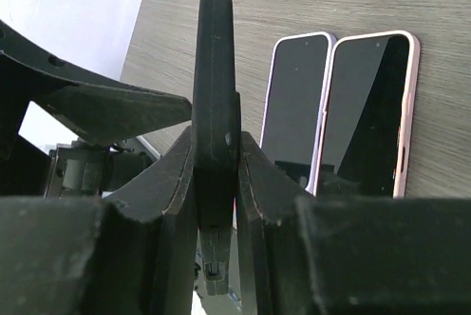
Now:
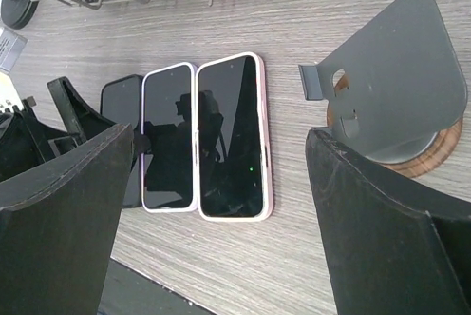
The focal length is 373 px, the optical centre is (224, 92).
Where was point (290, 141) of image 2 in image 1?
[438, 148]
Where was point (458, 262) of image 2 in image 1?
on the gripper
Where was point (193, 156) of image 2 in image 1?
[316, 138]
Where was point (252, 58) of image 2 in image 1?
[405, 38]
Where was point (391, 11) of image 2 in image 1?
out of view
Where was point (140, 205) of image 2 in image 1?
hidden
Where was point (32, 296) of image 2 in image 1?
on the gripper
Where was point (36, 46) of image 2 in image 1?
out of view
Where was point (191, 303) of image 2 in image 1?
hidden
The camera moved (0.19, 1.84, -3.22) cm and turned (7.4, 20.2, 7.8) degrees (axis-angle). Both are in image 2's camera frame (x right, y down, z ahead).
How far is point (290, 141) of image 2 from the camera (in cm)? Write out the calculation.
Same point in image 1: (438, 148)
Lens distortion: small
Corrected for the turn = (438, 148) rotated by (-7.4, -20.2, -7.8) degrees = (298, 170)
Parallax in y = 170 - 141 = 29 px
Pixels from centre = 170 - 92 = 78 px
Depth = (focal length × move down - pixels from centre × move ahead) / parallax = (373 × 1.84 - 78 × (-3.22)) / 29 = (686.32 - (-251.16)) / 29 = 937.48 / 29 = 32.3 cm
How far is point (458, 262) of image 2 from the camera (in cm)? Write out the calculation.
Same point in image 1: it moves with the camera, so can't triangulate
Depth by eye ≈ 5.4 cm
